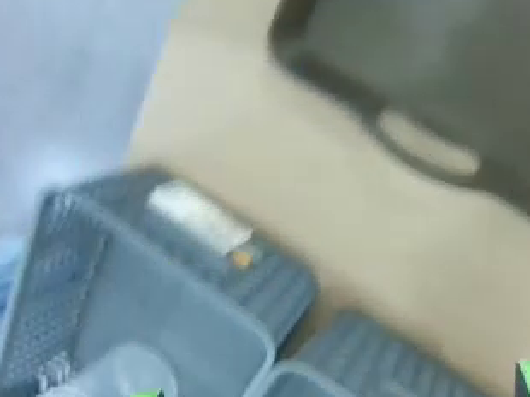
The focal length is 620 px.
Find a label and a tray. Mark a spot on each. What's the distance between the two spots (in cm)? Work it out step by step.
Label: at (175, 201), depth ≈ 52.2 cm
Tray: at (522, 55), depth ≈ 41.4 cm
Difference across the image ≈ 28.2 cm
Depth difference = 52.2 − 41.4 = 10.8 cm
Total distance = √(difference across the image² + depth difference²) = √(28.2² + 10.8²) = 30.2 cm
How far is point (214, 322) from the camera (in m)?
0.58
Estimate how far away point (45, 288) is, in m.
0.55
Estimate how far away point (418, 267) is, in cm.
49.8
